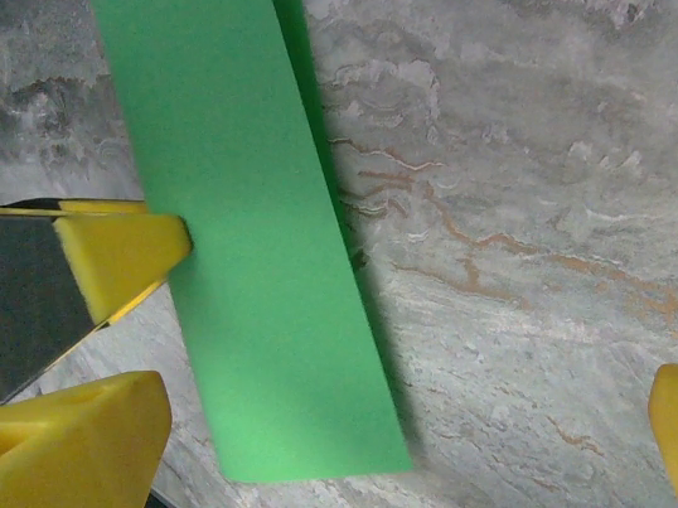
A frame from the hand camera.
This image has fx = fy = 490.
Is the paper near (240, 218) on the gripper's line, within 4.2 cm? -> No.
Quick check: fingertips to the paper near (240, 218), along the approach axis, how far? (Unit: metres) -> 0.084 m.
